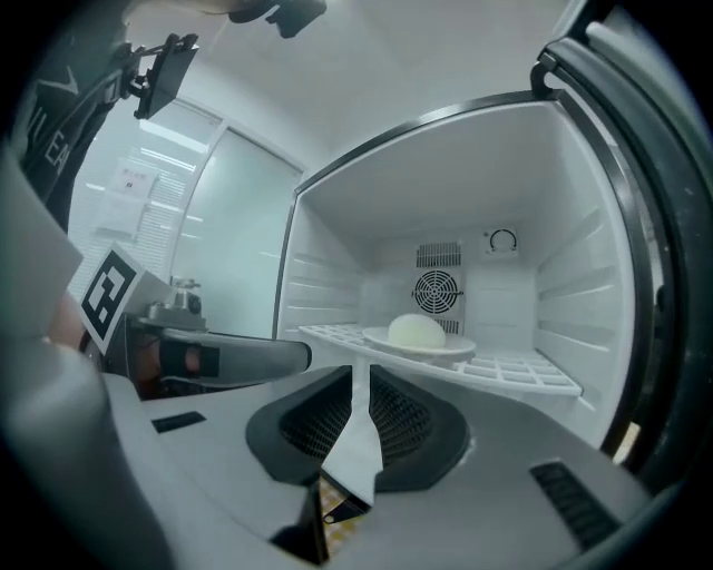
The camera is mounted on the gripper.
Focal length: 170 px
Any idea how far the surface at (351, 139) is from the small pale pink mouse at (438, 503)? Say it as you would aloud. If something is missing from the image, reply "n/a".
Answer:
n/a
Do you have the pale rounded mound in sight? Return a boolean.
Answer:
true
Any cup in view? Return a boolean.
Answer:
false
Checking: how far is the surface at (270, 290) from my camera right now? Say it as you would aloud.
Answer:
one hundred thirty-nine centimetres
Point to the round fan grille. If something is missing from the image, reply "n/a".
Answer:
(436, 293)
